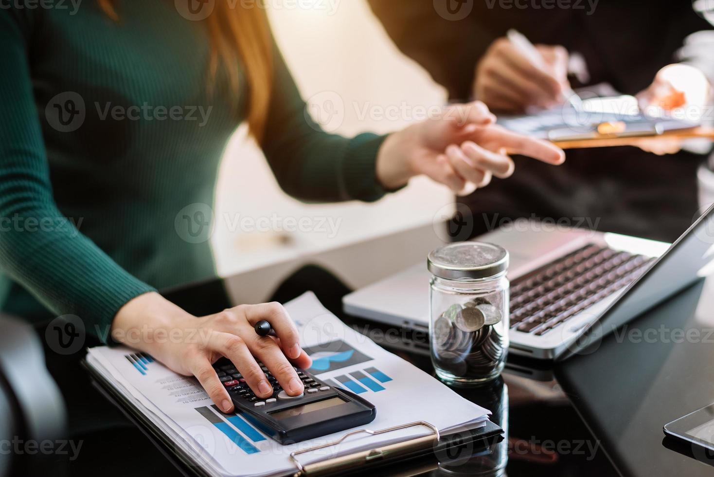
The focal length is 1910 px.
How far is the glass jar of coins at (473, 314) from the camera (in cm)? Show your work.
Endpoints: (468, 241), (468, 386)
Actual size ≈ 11.4 cm
Apparent size = 386 - 241 = 145 px
Depth = focal length × actual size / apparent size = 1910 × 11.4 / 145 = 150.2 cm
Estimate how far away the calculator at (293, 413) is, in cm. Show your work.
Endpoints: (219, 358), (366, 424)
Actual size ≈ 12.1 cm
Apparent size = √((366 - 219)² + (424 - 358)²) = 161 px
Depth = focal length × actual size / apparent size = 1910 × 12.1 / 161 = 143.5 cm
